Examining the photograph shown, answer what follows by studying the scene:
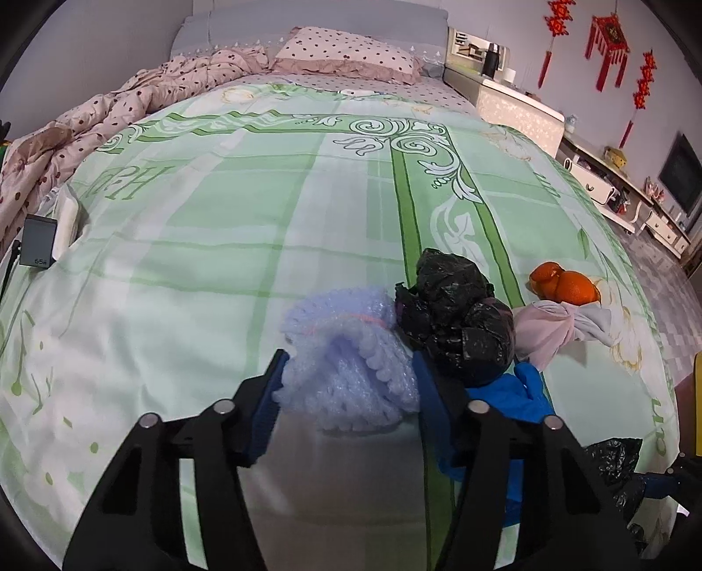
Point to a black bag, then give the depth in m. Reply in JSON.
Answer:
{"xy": [456, 324], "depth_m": 0.116}

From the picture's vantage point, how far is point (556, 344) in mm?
128

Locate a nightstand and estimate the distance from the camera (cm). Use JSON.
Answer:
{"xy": [513, 101], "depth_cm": 76.6}

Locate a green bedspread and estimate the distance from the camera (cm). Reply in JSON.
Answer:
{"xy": [219, 246], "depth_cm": 19.2}

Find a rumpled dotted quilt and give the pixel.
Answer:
(109, 122)

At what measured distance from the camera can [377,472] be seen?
4.29 inches

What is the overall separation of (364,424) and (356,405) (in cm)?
1.2

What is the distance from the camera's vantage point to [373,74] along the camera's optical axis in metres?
1.030

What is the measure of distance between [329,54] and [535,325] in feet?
4.904

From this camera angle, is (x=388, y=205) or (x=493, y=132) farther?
(x=493, y=132)

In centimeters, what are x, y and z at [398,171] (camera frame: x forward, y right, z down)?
(28.9, 5.3, -13.1)

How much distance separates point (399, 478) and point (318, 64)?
1.526 meters

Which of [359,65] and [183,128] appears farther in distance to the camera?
[359,65]

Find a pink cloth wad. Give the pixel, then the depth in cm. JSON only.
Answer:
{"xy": [553, 327], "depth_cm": 13.2}

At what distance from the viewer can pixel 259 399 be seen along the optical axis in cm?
8.2

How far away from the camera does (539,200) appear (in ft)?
0.899

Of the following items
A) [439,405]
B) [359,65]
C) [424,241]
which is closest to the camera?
[439,405]

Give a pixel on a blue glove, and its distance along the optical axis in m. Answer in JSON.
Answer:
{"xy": [522, 395], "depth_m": 0.105}

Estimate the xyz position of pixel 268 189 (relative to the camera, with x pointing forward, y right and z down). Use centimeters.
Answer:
(24.5, -8.3, -9.4)

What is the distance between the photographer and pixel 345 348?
111 millimetres

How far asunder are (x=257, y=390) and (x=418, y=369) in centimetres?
6.5

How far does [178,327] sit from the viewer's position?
14.8 cm

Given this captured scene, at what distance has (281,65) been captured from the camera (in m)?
1.012
